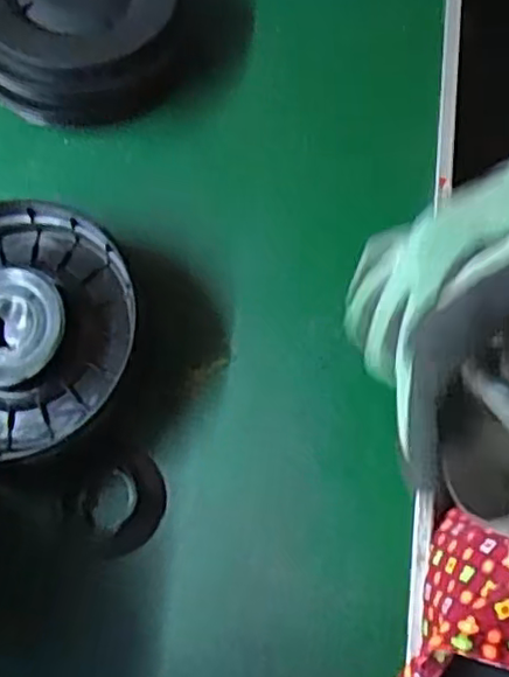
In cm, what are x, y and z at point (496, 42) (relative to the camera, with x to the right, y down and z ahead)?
(25.4, -31.0, 72.7)

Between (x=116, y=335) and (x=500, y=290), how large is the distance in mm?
236

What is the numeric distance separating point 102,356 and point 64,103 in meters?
0.156

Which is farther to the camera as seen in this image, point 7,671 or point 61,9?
point 61,9

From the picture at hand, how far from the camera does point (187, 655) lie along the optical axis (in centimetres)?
38.6

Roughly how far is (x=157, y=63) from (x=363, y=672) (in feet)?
1.200

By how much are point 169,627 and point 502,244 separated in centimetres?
27.4

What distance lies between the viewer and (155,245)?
1.447 ft

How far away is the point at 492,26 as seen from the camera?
714 millimetres

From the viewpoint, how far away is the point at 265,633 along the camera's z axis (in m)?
0.390

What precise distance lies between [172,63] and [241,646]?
0.342 meters

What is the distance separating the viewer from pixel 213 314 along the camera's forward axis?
431mm

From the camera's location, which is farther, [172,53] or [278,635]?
[172,53]

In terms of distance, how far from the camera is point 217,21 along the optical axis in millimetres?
484

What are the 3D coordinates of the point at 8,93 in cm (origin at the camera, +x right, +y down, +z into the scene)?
(-14.8, -14.8, 43.5)

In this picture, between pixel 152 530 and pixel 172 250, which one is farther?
pixel 172 250

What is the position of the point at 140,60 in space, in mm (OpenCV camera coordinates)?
(-68, -166, 425)

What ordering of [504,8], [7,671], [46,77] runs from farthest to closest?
1. [504,8]
2. [46,77]
3. [7,671]

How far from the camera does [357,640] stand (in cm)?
38.7

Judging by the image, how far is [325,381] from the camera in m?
0.417

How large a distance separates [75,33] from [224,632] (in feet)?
1.153

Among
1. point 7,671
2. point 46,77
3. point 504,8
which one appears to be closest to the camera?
point 7,671

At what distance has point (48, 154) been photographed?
0.461 m
